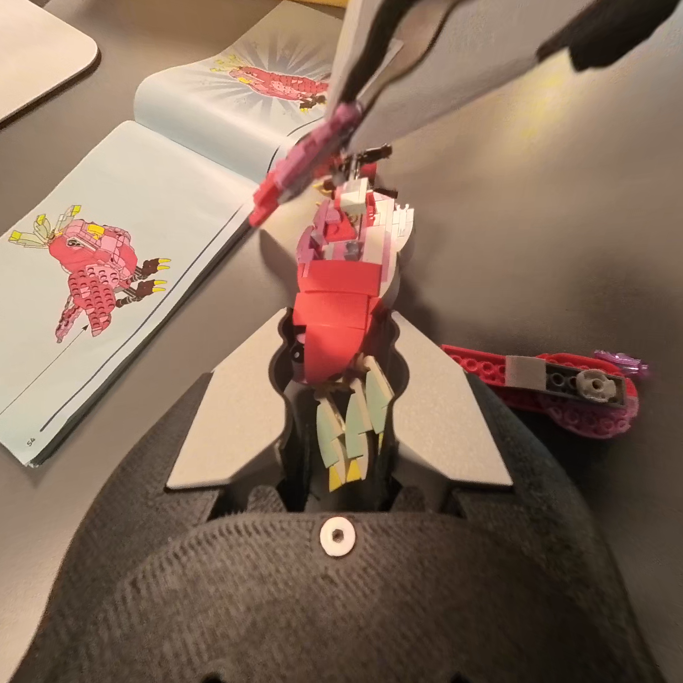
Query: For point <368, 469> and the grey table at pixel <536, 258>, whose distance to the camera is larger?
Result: the grey table at pixel <536, 258>
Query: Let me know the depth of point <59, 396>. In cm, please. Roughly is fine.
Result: Somewhere near 15cm.
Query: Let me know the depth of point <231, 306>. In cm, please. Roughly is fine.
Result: 17cm from the camera.
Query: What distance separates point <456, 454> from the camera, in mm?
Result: It's 68mm away.
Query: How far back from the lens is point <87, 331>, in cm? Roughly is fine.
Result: About 16cm.
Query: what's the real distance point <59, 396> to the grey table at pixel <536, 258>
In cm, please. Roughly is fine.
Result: ~28cm
